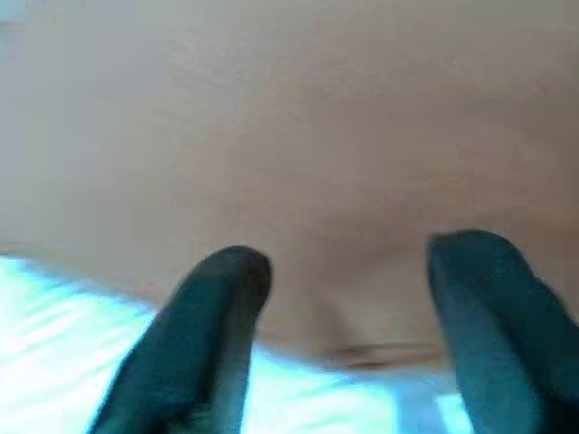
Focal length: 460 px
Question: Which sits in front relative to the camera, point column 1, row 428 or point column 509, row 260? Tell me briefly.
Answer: That would be point column 509, row 260.

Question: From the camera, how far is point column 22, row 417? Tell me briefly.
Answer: I'd say 0.284 m.

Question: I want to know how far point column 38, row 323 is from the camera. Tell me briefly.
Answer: Around 0.311 m.

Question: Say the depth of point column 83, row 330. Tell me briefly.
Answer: I'd estimate 0.291 m.

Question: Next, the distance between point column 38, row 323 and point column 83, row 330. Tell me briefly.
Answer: Straight line: 0.043 m.

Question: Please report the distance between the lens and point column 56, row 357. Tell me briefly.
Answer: Around 0.294 m.

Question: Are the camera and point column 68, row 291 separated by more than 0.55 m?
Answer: Nope

